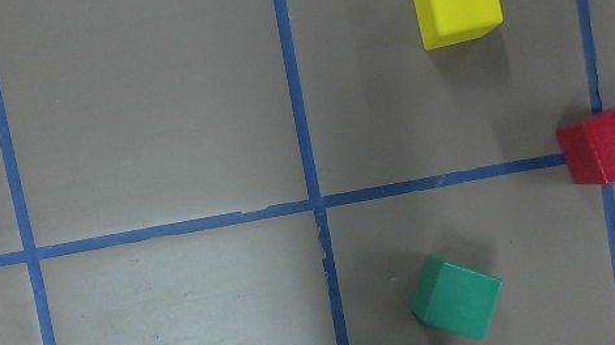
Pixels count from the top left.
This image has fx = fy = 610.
**Question:** If you crop this photo from the top edge downward, is the green cube at x=457, y=297 the last of the two to be cut away, compared with the red block at x=609, y=147?
**Answer:** yes

**Question:** If a gradient fades the image to black at its bottom edge, which of the green cube at x=457, y=297 or the red block at x=609, y=147 would be dimmed more?
**Answer:** the green cube

**Question:** Which direction, left or right as seen in the image, should the red block at x=609, y=147 be nudged to get it closer to the green cube at x=457, y=297?
**Answer:** left

